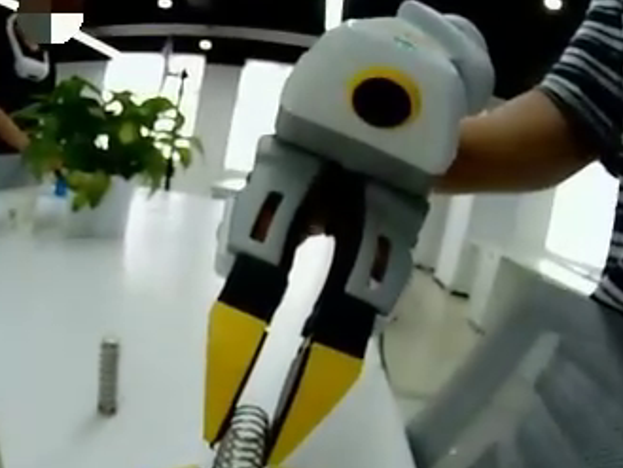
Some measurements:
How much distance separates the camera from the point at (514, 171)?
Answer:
31.0 cm
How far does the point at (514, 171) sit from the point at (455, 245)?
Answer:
468.6 cm
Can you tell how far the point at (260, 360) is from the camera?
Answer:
37.4 cm
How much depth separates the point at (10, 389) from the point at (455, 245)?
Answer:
449.7 cm
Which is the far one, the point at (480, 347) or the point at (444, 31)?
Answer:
the point at (480, 347)
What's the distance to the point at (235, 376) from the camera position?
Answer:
12.4 cm
